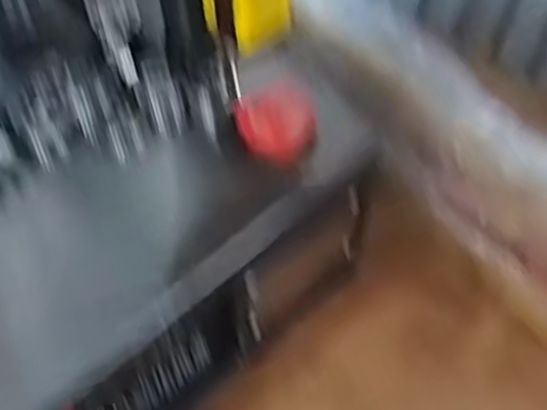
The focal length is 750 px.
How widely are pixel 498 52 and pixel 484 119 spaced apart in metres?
0.20

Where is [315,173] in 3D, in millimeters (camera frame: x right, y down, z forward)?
(22, -16, 388)

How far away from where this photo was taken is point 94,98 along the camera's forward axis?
37.0 centimetres

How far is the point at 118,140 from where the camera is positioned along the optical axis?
14.60 inches

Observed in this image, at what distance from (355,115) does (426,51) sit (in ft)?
0.16

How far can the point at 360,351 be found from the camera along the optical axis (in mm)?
439

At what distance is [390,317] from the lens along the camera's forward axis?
0.45 m

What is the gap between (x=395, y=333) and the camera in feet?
1.46

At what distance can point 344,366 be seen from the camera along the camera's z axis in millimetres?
435

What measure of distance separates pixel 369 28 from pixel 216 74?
0.280 feet

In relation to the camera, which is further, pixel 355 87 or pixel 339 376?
pixel 339 376

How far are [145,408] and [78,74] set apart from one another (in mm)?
178

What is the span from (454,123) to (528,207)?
5.5cm

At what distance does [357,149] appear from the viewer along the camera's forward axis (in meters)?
0.39

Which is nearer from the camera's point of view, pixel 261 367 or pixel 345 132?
pixel 345 132

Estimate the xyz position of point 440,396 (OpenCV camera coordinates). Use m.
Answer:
(0.093, 0.107, 0.420)

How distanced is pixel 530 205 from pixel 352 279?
0.426ft

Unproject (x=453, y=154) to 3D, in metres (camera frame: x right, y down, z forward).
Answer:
(0.090, -0.025, 0.376)

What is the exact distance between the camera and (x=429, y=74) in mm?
370

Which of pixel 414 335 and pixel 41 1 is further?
pixel 414 335

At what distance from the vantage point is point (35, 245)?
0.43 m
